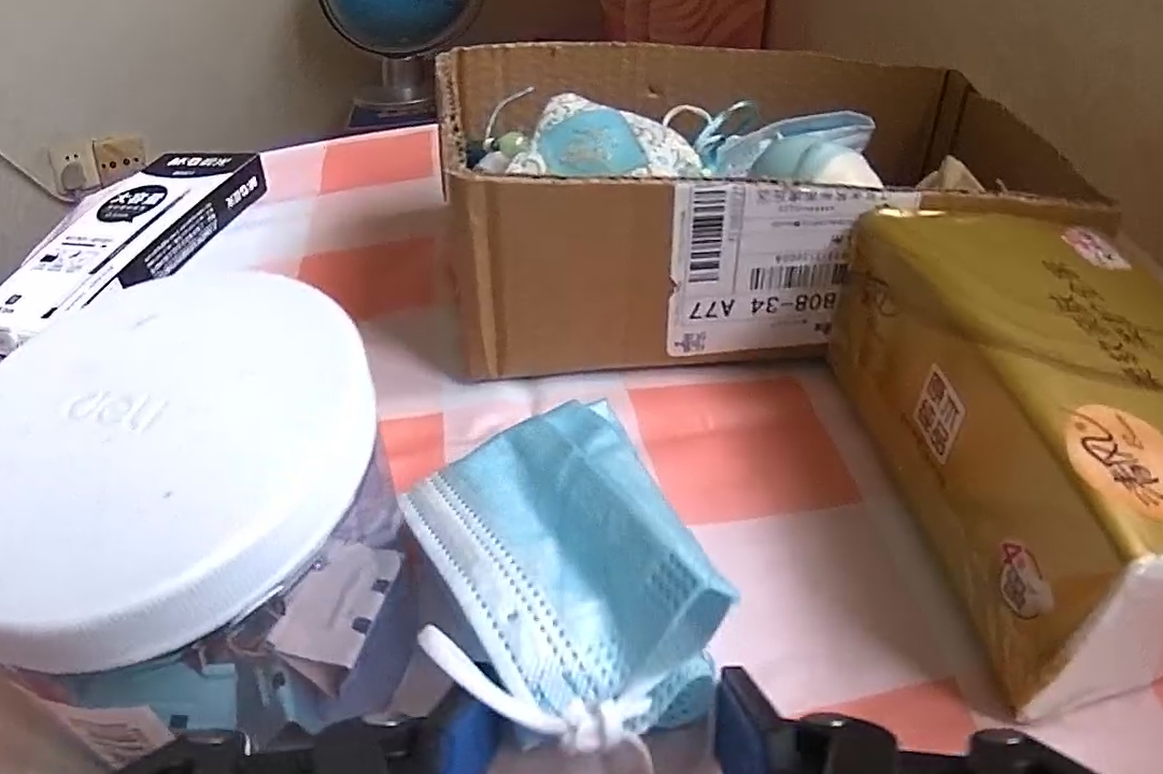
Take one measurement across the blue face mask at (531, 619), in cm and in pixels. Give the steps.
Physical span ~ 4.8 cm
Endpoints: (451, 676), (677, 518)
Span in the image = sqrt((677 - 451)**2 + (676 - 518)**2) = 276 px
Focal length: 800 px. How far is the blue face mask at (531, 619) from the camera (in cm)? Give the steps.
Distance from the camera = focal length * physical span / span in the image = 800 * 4.8 / 276 = 13.9 cm
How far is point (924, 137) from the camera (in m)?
0.33
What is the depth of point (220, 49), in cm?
94.3
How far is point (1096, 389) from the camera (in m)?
0.15
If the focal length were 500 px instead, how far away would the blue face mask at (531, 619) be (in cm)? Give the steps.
Distance from the camera = focal length * physical span / span in the image = 500 * 4.8 / 276 = 8.7 cm
